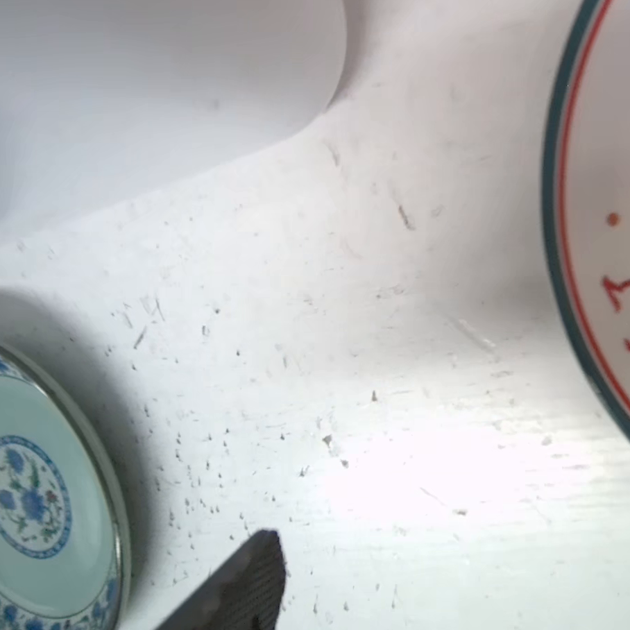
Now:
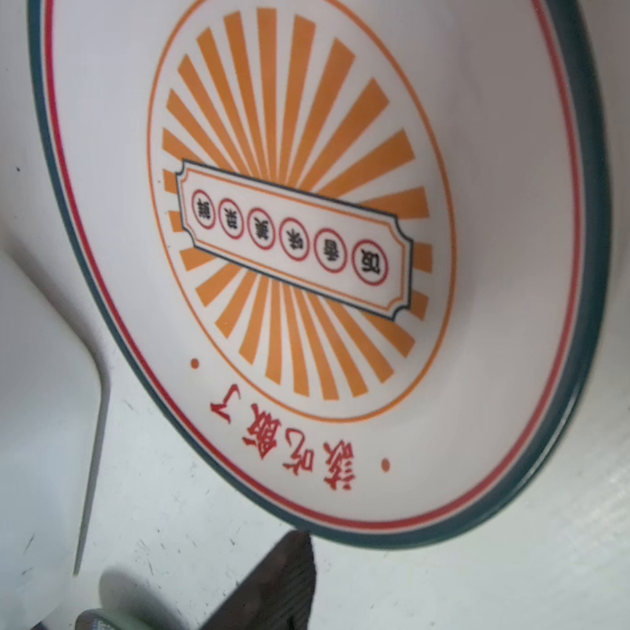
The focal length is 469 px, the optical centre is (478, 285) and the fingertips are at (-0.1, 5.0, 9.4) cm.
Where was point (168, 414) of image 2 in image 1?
[551, 249]
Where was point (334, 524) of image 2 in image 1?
out of view
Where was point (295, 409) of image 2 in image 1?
out of view
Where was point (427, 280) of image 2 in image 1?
out of view
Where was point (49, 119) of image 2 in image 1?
out of view
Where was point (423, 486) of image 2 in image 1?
out of view
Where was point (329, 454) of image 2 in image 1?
out of view
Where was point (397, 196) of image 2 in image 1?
out of view
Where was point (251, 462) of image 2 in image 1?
[624, 369]
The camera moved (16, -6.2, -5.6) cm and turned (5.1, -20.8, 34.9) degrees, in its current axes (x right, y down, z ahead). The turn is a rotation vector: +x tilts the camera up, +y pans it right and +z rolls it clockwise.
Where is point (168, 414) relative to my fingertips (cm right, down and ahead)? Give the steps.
In image 1: (551, 249)
Lens distortion: small
With the camera's turn undone = (551, 249) rotated by (-5.1, 20.8, -34.9) degrees = (705, 193)
Disparity in x = 705 - 168 = 537 px
Pixels from centre = 705 - 478 = 227 px
Depth = (focal length · move right - pixels from centre · move ahead) / disparity = (469 · 16 - 227 · (-5.6)) / 537 = (7504 - (-1271.2)) / 537 = 8775.2 / 537 = 16.3 cm
Right of the camera ≈ -10.8 cm
Down from the camera ≈ 4.2 cm
From the fingertips = (right, down, depth) - fingertips = (-10.8, 4.2, 16.3) - (-0.1, 5.0, 9.4) = (-10.7, -0.8, 6.9) cm
Between the fingers? no
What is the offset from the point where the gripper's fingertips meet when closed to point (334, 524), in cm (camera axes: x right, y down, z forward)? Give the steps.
In image 1: out of view, so can't triangulate
Estimated depth ≈ 13.8 cm
Right of the camera ≈ -4.3 cm
Down from the camera ≈ 6.6 cm
From the fingertips = (right, down, depth) - fingertips = (-4.3, 6.6, 13.8) - (-0.1, 5.0, 9.4) = (-4.2, 1.6, 4.4) cm
Between the fingers? no
